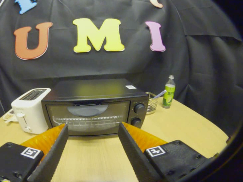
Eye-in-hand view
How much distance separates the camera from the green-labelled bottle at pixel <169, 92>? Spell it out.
fifty-seven centimetres
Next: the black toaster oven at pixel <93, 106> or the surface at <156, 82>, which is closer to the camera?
the black toaster oven at pixel <93, 106>
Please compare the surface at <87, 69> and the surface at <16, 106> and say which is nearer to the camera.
the surface at <16, 106>
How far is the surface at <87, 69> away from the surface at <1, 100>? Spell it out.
seventy-seven centimetres
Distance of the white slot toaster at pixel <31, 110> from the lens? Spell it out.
twenty-five centimetres
